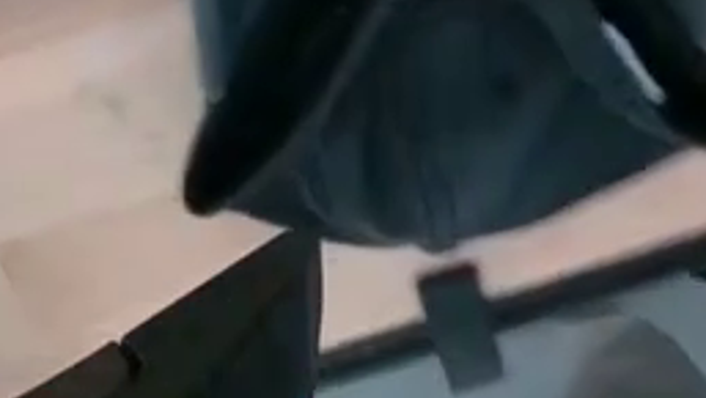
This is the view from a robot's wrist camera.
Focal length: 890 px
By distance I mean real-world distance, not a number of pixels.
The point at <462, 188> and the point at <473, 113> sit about 0.030 metres from each other.
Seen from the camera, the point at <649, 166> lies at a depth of 0.337 metres.
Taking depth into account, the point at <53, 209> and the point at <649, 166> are 0.234 metres apart.
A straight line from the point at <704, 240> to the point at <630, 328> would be 0.051 metres long.
